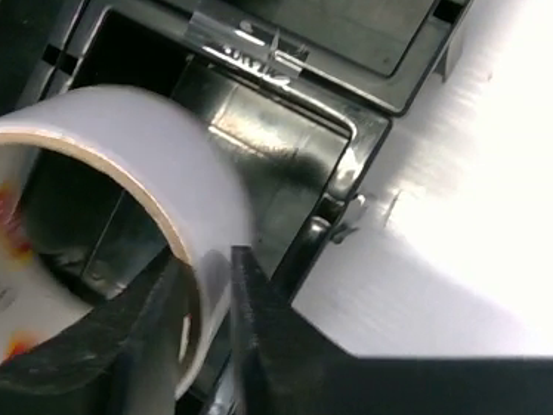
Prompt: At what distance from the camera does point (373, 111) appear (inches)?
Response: 7 inches from the camera.

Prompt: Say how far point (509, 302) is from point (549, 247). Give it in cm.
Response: About 3 centimeters.

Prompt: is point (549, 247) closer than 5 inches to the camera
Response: no

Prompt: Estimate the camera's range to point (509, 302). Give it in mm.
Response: Looks like 247 millimeters.

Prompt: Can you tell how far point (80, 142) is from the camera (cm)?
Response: The camera is 13 centimeters from point (80, 142).

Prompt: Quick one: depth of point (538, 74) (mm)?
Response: Depth: 242 millimeters.

